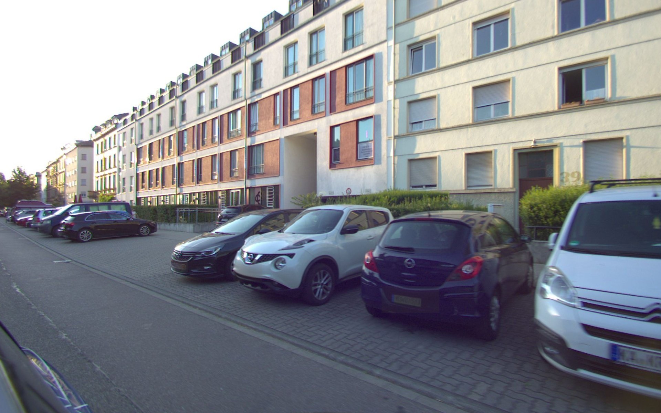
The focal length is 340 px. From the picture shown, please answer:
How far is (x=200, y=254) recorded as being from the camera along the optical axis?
704cm

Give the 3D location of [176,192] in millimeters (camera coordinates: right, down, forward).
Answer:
(-17089, -1461, 39532)

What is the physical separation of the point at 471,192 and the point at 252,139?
1881 cm

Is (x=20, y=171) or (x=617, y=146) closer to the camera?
(x=617, y=146)

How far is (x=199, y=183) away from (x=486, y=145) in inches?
1117

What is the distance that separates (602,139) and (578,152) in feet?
2.85

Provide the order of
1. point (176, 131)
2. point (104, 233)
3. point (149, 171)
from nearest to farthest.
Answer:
point (104, 233), point (176, 131), point (149, 171)

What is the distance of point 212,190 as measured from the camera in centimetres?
3348

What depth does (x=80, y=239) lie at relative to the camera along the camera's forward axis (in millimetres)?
16372

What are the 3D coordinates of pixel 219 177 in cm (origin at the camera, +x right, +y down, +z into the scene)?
(-1009, -261, 3264)

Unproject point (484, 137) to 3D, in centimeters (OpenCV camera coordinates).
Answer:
(732, -304, 1582)

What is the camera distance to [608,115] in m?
12.9

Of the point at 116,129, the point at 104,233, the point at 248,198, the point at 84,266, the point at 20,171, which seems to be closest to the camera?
the point at 84,266

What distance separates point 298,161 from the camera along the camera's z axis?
89.7 ft

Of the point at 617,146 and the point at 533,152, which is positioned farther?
the point at 533,152

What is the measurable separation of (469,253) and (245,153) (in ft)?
89.3

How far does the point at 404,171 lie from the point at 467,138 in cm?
355

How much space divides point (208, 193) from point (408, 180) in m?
23.0

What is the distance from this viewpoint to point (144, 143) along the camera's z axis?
47.4m

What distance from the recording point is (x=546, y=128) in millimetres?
14208

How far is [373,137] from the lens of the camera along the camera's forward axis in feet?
64.9

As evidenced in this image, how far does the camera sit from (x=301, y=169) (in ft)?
90.6

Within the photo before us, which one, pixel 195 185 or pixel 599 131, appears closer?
pixel 599 131
